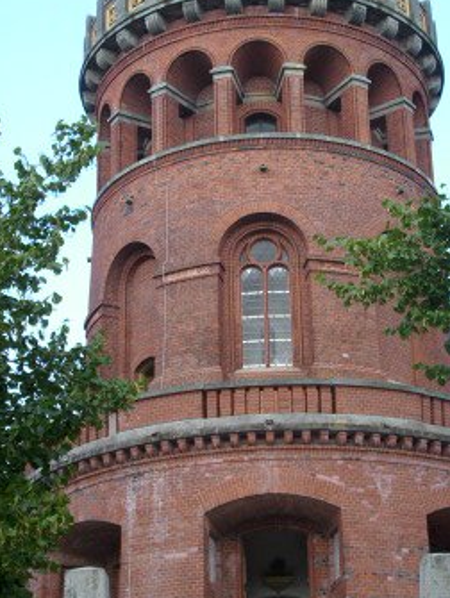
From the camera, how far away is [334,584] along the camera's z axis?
19722 mm

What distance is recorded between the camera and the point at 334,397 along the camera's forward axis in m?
20.3

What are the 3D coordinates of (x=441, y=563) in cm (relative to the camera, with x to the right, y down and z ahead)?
(264, 322, 1423)

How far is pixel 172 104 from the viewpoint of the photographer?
82.7ft

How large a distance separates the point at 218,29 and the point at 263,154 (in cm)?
328

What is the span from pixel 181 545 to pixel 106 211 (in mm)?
8550

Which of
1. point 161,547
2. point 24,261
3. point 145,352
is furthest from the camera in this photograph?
point 145,352

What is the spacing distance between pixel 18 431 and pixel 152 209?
13.6m

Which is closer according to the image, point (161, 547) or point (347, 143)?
point (161, 547)

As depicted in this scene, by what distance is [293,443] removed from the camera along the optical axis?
19.8 metres

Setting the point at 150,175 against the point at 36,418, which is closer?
the point at 36,418

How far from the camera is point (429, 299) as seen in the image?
1322 centimetres

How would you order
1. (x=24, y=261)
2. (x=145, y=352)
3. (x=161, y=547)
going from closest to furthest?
(x=24, y=261) → (x=161, y=547) → (x=145, y=352)

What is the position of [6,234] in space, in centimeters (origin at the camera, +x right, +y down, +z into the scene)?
(-200, -58, 1092)

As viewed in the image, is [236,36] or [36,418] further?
[236,36]

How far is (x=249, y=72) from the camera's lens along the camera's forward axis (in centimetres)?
2584

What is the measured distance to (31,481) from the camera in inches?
426

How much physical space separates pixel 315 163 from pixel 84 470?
7555 millimetres

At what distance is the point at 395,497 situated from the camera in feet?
64.7

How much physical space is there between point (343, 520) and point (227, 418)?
101 inches

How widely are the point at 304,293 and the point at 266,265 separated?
3.30 feet

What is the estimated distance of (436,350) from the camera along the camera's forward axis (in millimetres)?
23806

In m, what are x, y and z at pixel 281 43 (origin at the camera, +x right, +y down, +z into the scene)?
(1.17, -5.28, 24.69)
